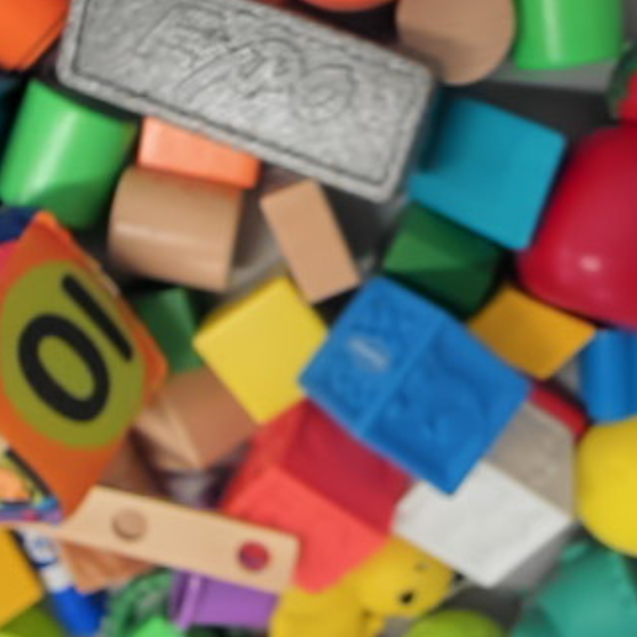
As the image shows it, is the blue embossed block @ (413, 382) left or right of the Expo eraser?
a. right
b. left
a. right
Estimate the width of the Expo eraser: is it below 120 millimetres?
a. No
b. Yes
b. Yes
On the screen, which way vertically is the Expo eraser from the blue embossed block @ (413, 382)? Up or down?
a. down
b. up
b. up
